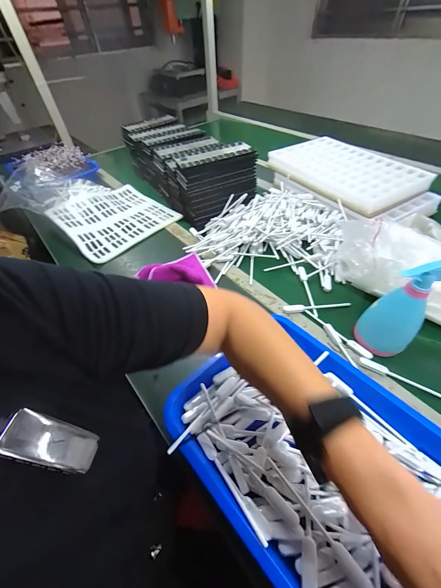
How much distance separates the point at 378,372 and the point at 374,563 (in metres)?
0.242

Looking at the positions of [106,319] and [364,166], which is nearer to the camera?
[106,319]

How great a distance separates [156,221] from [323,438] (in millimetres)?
699

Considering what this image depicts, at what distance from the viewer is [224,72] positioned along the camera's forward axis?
6.316ft

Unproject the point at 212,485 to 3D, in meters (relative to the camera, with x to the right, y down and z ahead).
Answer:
(-0.010, 0.234, 0.298)

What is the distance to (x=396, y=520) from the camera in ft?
0.571

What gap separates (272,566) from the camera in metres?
0.253

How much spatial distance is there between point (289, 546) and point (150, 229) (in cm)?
70.9

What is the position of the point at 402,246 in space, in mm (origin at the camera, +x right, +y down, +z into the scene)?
(338, -89, 456)

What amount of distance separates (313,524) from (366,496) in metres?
0.153

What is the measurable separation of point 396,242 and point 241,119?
4.269 ft

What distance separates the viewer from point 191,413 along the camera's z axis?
0.370 m

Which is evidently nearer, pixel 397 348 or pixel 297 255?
pixel 397 348

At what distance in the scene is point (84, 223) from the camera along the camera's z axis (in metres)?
0.723

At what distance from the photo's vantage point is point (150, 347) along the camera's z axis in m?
0.234

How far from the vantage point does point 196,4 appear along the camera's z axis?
4.803ft

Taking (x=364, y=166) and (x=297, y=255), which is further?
(x=364, y=166)

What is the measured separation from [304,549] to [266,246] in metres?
0.565

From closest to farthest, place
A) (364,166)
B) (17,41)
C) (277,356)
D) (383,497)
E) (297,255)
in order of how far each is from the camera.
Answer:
(383,497)
(277,356)
(297,255)
(364,166)
(17,41)

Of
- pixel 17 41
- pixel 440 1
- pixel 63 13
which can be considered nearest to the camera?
pixel 17 41

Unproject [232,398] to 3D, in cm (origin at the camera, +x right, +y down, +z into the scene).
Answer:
(1.9, 16.6, 38.8)

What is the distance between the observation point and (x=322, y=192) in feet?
2.279

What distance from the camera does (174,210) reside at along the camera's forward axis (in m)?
0.775
